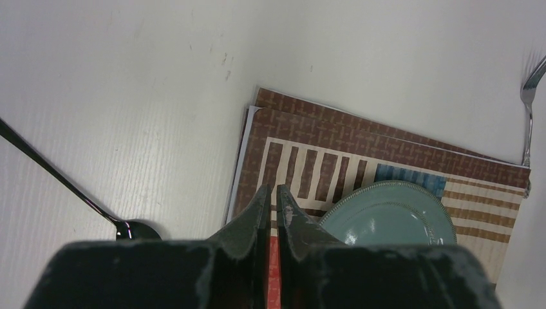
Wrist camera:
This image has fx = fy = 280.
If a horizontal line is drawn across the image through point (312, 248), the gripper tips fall above it.
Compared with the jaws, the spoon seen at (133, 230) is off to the left.
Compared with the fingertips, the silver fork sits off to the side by 13.8 inches right.
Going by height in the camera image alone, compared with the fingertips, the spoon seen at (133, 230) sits lower.
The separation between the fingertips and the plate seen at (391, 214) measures 9.4 inches.
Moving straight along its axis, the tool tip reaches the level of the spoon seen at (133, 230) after 1.3 inches.
